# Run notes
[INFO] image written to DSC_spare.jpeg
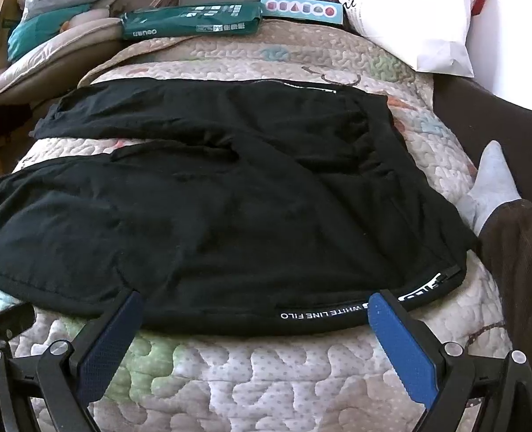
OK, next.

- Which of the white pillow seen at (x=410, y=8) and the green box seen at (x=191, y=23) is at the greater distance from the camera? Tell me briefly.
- Looks like the green box.
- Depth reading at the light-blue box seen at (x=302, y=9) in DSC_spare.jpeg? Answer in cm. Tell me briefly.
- That's 51.2 centimeters.
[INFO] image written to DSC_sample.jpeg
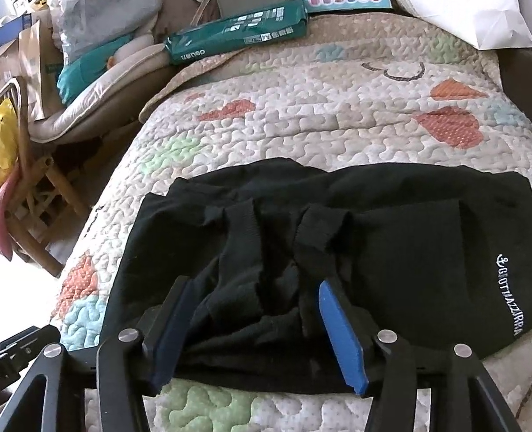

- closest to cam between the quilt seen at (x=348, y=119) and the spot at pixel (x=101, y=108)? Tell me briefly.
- The quilt seen at (x=348, y=119) is closer.
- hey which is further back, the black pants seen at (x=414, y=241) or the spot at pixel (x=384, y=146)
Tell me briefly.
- The spot at pixel (x=384, y=146).
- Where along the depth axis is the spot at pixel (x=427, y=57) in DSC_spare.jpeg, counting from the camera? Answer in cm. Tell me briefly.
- I'd say 39.4 centimeters.
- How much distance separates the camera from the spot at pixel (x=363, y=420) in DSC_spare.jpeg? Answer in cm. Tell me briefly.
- It's about 11.9 centimeters away.
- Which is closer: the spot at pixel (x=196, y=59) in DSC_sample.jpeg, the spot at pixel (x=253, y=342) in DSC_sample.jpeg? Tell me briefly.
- That's the spot at pixel (x=253, y=342) in DSC_sample.jpeg.
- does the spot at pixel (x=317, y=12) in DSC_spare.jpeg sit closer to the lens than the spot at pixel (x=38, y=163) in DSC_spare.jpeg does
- Nope
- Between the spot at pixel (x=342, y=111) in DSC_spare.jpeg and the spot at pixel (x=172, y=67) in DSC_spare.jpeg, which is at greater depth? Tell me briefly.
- The spot at pixel (x=172, y=67) in DSC_spare.jpeg.
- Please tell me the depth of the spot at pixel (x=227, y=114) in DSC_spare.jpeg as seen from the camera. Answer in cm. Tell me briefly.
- Depth: 29.9 centimeters.
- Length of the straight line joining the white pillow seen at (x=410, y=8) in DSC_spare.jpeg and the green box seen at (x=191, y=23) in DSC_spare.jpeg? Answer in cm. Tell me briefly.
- Straight line: 44.9 centimeters.
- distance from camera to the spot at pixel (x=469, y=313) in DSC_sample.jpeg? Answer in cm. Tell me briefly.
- About 14.2 centimeters.
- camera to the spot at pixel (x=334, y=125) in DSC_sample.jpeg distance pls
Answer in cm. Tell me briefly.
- 31.6 centimeters.
